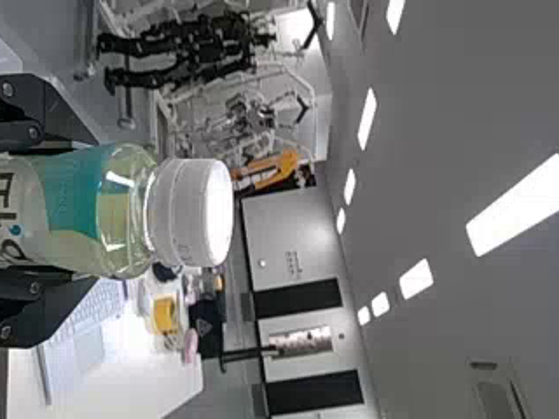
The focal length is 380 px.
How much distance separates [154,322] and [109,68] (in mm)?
2464

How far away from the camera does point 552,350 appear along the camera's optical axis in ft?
8.269

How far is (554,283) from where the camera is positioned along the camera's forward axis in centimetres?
240.3

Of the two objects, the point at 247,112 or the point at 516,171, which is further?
the point at 247,112

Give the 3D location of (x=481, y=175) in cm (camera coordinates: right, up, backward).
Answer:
(153.0, 26.1, -298.8)

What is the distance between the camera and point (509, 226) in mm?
2720

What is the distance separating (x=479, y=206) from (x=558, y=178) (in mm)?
863

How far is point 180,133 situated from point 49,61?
2.351 metres

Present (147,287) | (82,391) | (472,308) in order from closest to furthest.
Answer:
(82,391)
(147,287)
(472,308)

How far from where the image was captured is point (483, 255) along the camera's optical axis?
3143mm

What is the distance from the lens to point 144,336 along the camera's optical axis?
3.702ft

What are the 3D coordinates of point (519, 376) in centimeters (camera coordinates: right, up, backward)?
(176.5, -123.3, -291.1)

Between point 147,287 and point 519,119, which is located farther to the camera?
point 519,119

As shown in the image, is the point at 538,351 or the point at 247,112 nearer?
the point at 538,351

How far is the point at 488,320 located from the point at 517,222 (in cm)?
101.3

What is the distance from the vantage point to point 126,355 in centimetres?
99.2

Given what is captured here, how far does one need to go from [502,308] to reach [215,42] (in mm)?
2945

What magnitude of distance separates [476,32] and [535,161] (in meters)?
1.041

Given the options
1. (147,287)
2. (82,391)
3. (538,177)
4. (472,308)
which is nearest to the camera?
(82,391)

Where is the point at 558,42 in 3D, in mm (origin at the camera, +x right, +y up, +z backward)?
(1477, 890, -2109)

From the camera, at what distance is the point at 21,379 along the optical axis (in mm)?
604

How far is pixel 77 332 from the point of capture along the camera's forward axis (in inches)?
30.44

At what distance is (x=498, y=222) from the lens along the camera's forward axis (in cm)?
283.2
